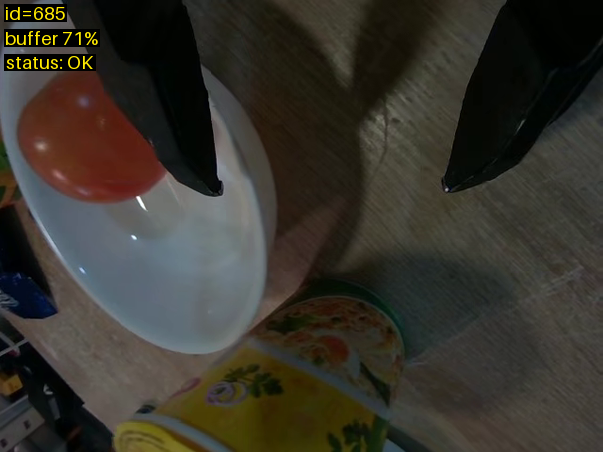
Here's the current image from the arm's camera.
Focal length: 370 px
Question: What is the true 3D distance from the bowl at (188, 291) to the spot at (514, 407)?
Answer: about 15.3 cm

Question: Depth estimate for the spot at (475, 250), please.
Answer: about 13.0 cm

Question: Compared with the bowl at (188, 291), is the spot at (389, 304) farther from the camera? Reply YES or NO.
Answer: NO

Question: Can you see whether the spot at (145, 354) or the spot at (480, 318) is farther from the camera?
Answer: the spot at (145, 354)

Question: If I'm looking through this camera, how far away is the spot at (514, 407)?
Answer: about 15.2 cm

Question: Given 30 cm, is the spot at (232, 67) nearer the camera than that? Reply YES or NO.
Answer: YES

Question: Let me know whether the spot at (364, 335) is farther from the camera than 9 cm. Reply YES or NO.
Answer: YES

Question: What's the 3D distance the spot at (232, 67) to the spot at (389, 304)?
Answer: about 11.4 cm

